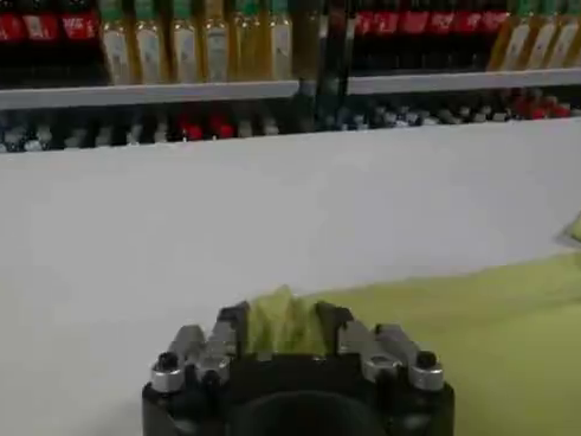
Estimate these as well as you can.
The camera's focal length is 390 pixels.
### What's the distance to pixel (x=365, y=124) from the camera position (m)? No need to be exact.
Approx. 1.14 m.

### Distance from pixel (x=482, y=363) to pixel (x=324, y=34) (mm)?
Approx. 752 mm.

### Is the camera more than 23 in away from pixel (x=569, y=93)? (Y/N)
Y.

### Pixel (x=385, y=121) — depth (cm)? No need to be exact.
Approx. 113 cm.

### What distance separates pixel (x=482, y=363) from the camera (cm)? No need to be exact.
Approx. 22 cm.

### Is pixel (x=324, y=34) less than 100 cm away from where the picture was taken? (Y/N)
Y.

